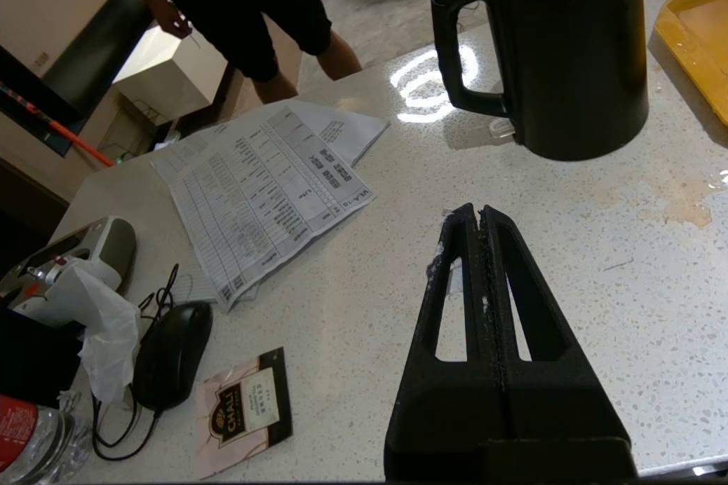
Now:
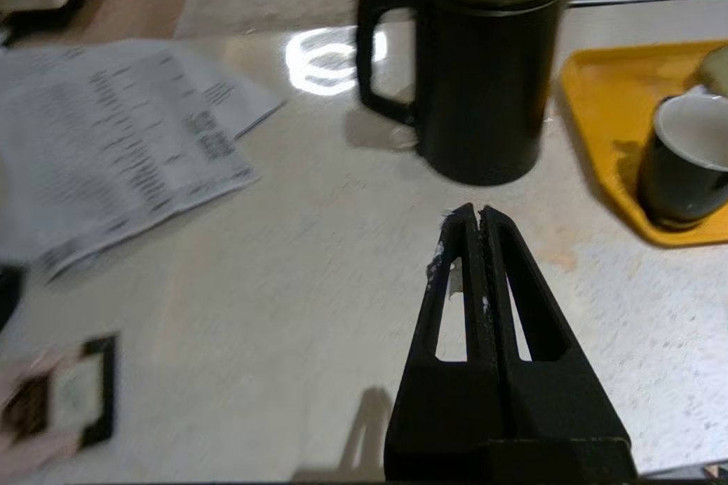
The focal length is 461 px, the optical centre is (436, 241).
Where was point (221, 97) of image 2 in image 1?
[335, 134]
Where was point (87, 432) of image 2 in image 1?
[271, 432]
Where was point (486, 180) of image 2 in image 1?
[591, 152]
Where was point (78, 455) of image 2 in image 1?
[268, 451]
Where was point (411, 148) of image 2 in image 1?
[511, 138]
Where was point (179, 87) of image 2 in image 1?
[300, 135]
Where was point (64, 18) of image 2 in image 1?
[215, 113]
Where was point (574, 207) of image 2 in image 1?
[698, 157]
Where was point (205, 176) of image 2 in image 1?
[331, 204]
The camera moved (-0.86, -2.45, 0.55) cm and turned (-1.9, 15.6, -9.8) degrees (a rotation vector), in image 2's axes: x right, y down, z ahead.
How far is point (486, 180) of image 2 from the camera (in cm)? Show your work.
Same point in image 1: (591, 152)
Lens distortion: small
With the camera's turn undone = (591, 152) rotated by (1.9, -15.6, 9.8) degrees = (474, 157)
Disparity in y = 157 - 180 = -23 px
Pixels from centre = 157 - 241 = -84 px
Depth = (focal length · move down - pixels from centre · move ahead) / disparity = (461 · (-2.45) - (-84) · 0.55) / (-23) = (-1129.45 - (-46.2)) / (-23) = -1083.25 / (-23) = 47.1 cm
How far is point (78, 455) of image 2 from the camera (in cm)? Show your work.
Same point in image 1: (268, 451)
Lens distortion: small
With the camera's turn undone = (268, 451) rotated by (1.9, -15.6, 9.8) degrees = (70, 418)
Disparity in y = 418 - 455 = -37 px
Pixels from centre = 418 - 241 = 177 px
Depth = (focal length · move down - pixels from centre · move ahead) / disparity = (461 · (-2.45) - 177 · 0.55) / (-37) = (-1129.45 - 97.35) / (-37) = -1226.8 / (-37) = 33.2 cm
